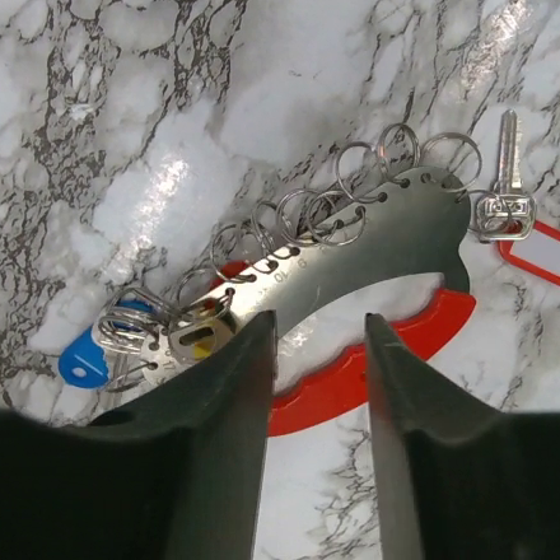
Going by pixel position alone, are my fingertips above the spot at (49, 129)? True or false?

False

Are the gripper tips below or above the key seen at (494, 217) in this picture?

Below

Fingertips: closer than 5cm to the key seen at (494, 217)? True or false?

False

